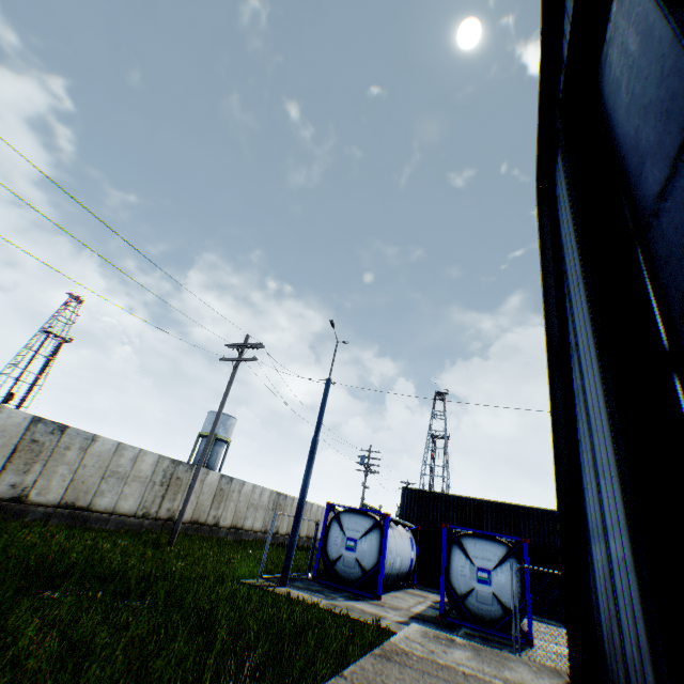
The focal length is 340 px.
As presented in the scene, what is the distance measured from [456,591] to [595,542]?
8.64 m

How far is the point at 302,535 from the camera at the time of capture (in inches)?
1198

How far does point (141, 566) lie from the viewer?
377 inches

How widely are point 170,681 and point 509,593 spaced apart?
12.1 metres

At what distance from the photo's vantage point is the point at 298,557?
1938 cm

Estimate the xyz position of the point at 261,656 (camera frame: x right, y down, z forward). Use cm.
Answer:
(-127, 494, 537)

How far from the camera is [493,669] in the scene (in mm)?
5895

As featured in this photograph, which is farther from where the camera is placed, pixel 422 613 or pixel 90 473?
pixel 90 473

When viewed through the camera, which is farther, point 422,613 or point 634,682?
point 422,613

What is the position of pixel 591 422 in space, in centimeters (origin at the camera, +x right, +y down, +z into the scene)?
(434, 140, 595)

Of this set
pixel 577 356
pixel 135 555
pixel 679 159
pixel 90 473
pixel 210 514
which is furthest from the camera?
pixel 210 514

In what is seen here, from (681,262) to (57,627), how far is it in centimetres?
911

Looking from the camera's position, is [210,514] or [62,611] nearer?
[62,611]

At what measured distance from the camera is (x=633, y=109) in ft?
17.0

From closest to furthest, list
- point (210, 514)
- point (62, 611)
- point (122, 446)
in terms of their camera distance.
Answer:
point (62, 611), point (122, 446), point (210, 514)

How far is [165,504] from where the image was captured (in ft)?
58.8

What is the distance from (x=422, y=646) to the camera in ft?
20.9

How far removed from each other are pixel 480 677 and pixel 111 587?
7.52m

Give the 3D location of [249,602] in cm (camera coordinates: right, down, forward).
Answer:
(-221, 622, 818)

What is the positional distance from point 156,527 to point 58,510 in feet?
16.7

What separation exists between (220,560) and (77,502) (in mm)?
7090

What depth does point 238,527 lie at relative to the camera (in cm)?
2297

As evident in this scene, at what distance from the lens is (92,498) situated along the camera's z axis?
14.7 m
